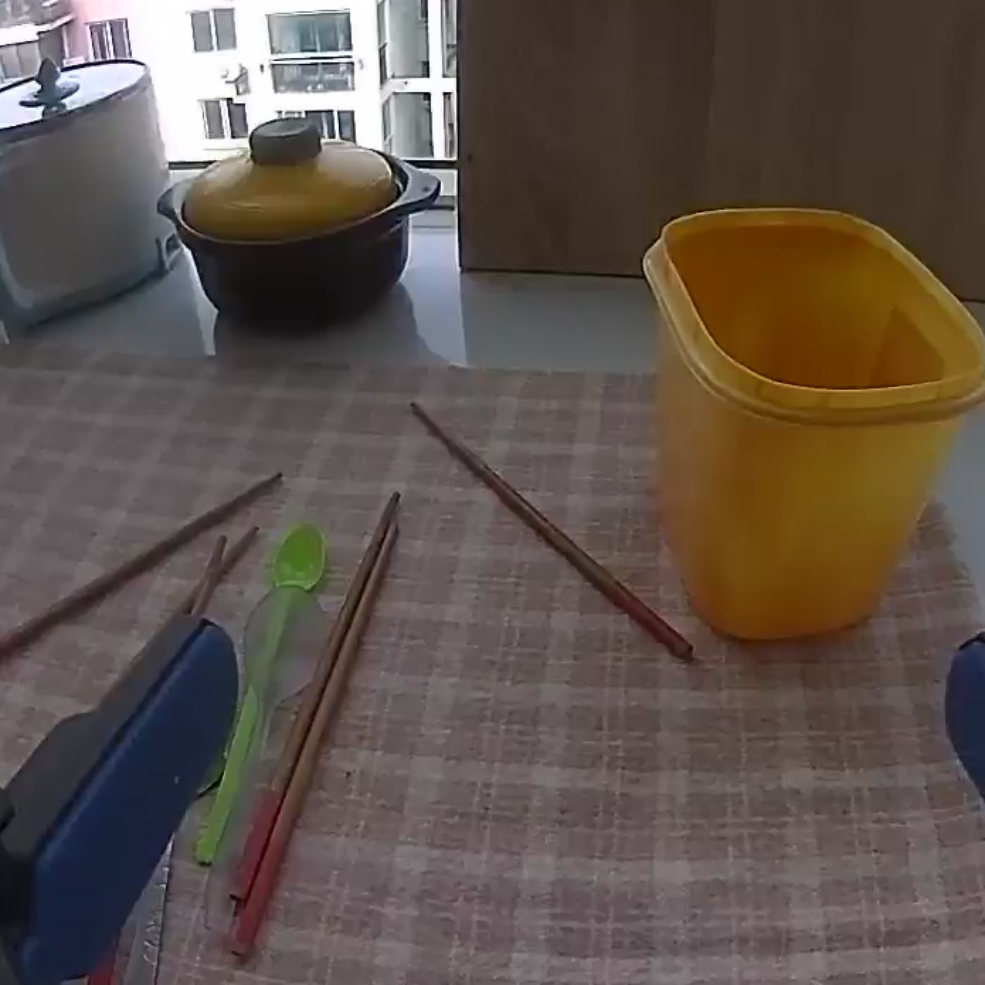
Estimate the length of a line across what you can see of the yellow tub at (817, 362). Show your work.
True size ≈ 19.0 cm
Opposite edges: (811, 210), (838, 628)
Size in pixels = √((838 − 811)² + (628 − 210)²) = 419 px
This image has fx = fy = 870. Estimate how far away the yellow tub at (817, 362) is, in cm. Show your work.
Depth = focal length × true size / size in pixels = 870 × 19.0 / 419 = 39.5 cm
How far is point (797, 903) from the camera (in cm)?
26.3
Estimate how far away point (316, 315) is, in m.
0.555
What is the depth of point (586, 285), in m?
0.622
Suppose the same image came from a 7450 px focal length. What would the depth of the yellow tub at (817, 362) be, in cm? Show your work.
Depth = focal length × true size / size in pixels = 7450 × 19.0 / 419 = 337.8 cm
